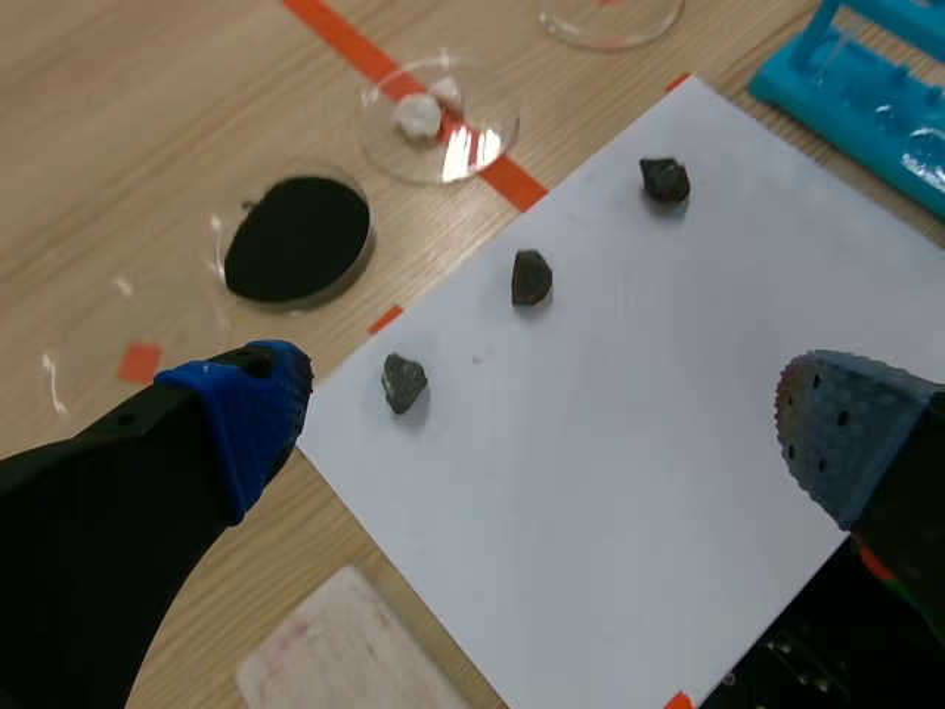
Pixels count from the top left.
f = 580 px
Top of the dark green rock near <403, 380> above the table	1.7 cm.
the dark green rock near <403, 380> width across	1.9 cm.
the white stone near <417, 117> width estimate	2.6 cm.
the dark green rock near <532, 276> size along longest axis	2.6 cm.
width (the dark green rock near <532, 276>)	1.8 cm.
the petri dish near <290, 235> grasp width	8.6 cm.
